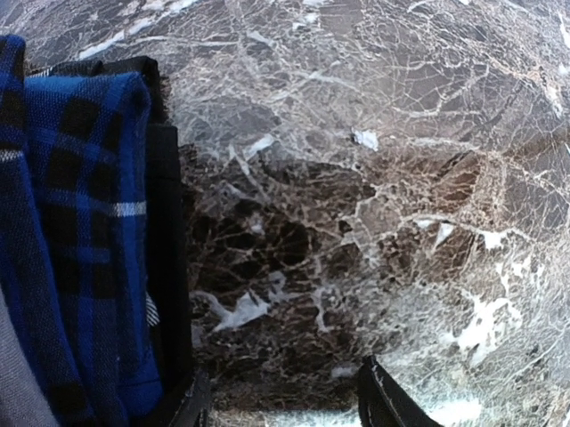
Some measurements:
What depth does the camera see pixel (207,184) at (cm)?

approximately 10.0 cm

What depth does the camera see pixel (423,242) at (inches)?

approximately 3.8 in

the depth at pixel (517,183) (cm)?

approximately 9.6 cm

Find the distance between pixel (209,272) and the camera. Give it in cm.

approximately 9.9 cm

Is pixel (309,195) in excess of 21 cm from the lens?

no

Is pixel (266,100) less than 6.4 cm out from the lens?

no

